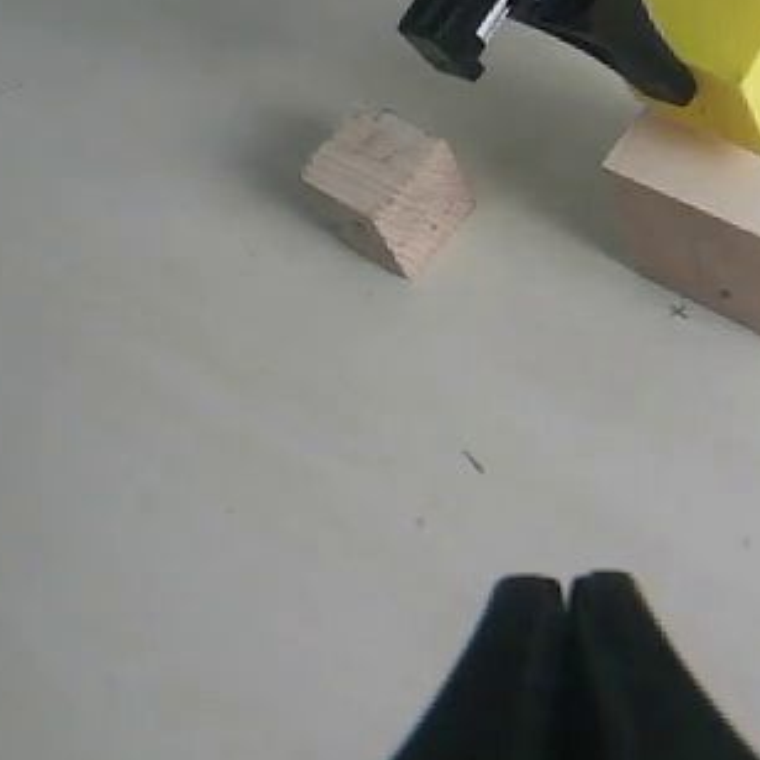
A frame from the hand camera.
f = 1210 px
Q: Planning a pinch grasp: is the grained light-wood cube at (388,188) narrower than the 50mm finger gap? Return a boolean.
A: false
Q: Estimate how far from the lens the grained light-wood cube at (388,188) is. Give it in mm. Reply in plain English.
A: Its depth is about 518mm.
